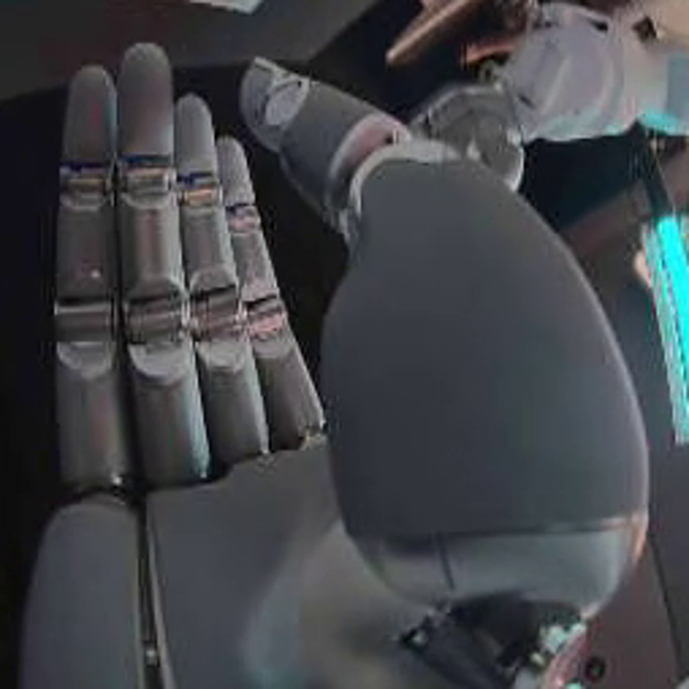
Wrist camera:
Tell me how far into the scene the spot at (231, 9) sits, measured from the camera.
~299 mm.
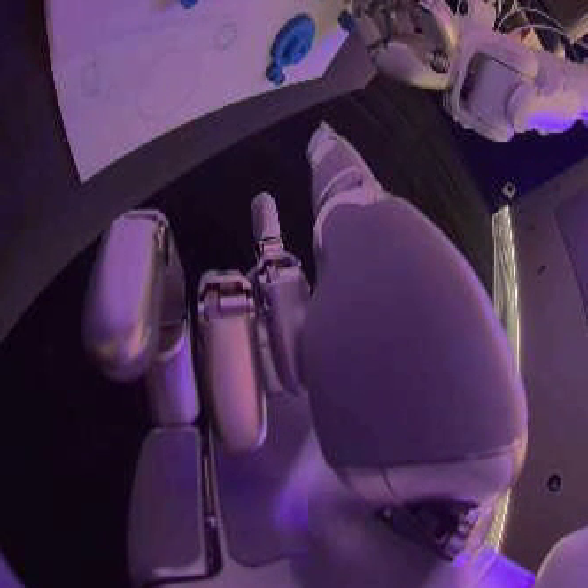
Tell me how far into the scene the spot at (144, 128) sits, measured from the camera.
~171 mm.
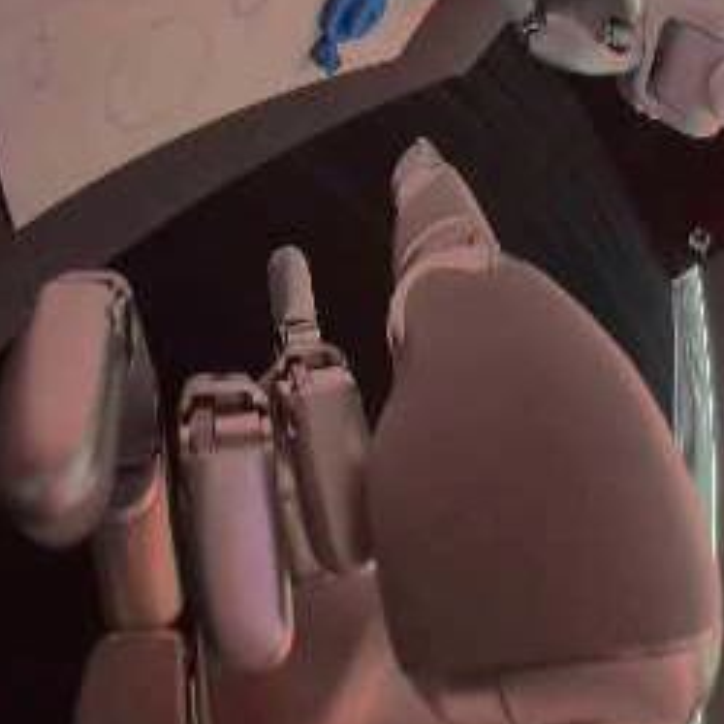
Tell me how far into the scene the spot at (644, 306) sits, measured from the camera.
~1873 mm.
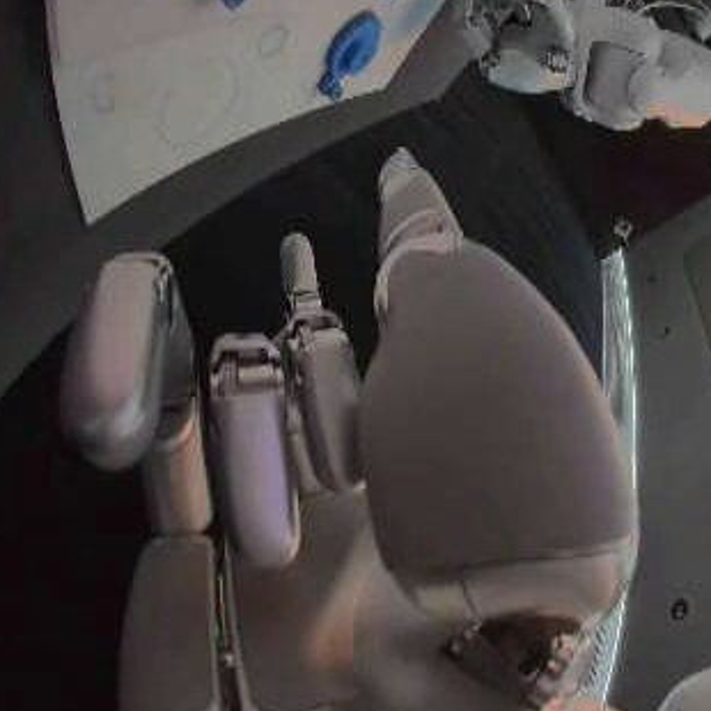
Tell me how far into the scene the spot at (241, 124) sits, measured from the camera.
~215 mm.
